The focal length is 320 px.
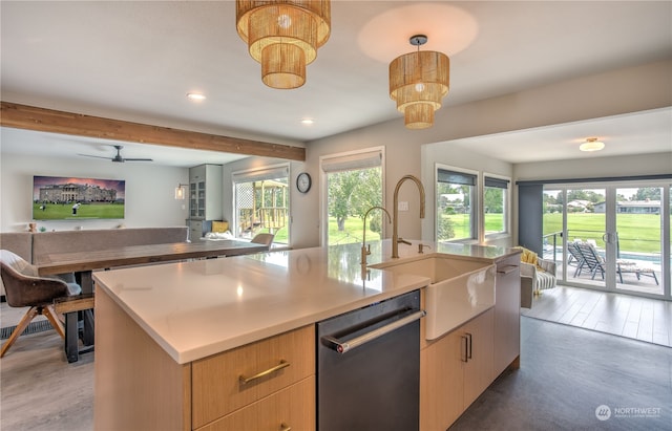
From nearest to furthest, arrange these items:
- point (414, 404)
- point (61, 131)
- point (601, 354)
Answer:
1. point (414, 404)
2. point (601, 354)
3. point (61, 131)

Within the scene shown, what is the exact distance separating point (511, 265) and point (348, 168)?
2.82 metres

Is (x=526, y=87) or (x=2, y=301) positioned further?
(x=2, y=301)

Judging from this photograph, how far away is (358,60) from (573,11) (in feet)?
4.20

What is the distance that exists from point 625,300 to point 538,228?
1.75 m

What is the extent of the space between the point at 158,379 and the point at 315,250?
5.00ft

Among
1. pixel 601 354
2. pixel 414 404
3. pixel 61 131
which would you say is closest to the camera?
pixel 414 404

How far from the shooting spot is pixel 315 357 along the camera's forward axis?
2.99 ft

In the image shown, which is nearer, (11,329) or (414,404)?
(414,404)

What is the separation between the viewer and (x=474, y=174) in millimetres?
5180

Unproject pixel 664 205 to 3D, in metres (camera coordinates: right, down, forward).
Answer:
(4.94, -0.16, 4.79)

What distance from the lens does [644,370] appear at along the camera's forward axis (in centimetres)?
245

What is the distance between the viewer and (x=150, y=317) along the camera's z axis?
87 cm

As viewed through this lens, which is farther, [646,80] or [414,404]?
[646,80]

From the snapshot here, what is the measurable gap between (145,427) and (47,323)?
3493 millimetres

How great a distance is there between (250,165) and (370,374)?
618cm

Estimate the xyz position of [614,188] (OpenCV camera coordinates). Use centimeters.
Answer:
(457, -45, 521)

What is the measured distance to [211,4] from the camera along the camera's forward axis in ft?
5.54

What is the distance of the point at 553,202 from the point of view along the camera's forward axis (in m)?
5.87

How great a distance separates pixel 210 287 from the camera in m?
1.20

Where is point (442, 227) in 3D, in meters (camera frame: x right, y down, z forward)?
(1.58, 0.17, 4.70)

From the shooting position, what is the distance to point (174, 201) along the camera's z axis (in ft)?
27.0

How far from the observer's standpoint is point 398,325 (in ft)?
3.72
